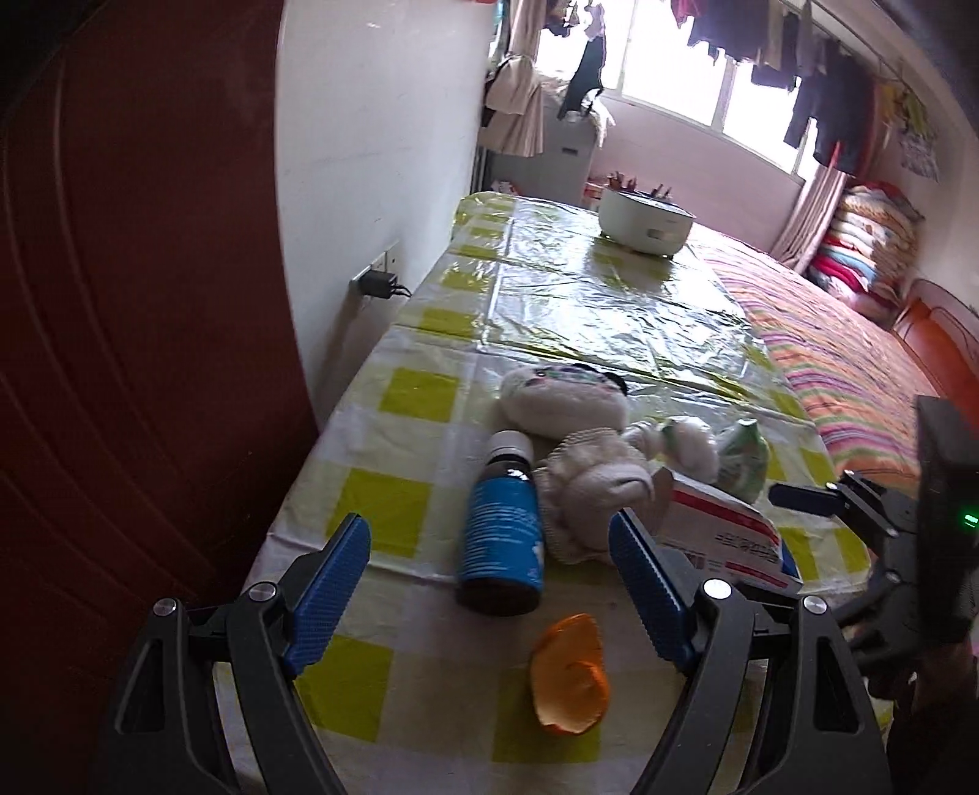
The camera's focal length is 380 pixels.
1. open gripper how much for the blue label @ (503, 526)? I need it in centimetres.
I'd estimate 3.7 cm.
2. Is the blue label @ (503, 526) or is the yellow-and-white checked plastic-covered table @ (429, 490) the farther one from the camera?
The yellow-and-white checked plastic-covered table, I'd say.
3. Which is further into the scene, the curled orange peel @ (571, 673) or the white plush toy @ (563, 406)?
The white plush toy, I'd say.
